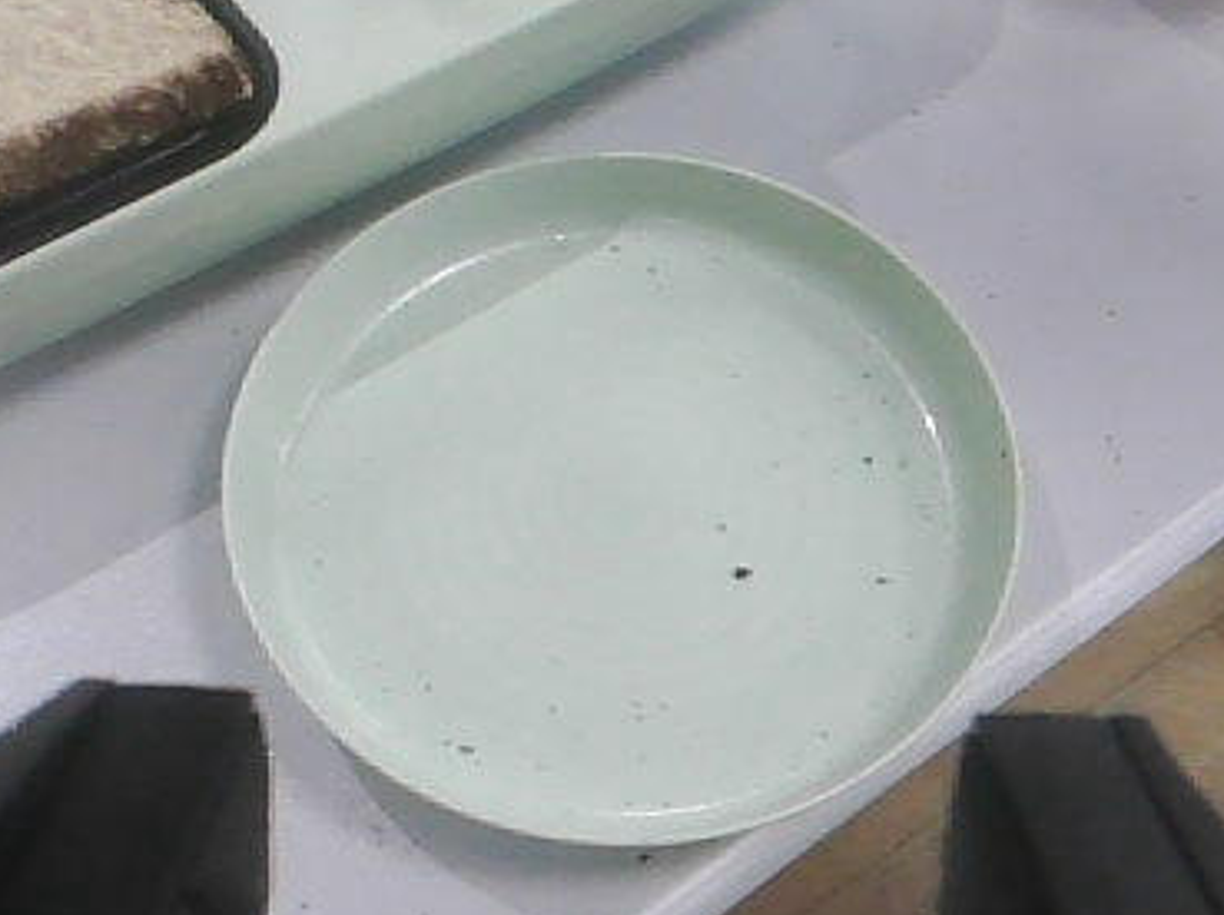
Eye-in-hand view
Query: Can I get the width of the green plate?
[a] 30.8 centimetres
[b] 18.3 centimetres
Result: [b] 18.3 centimetres
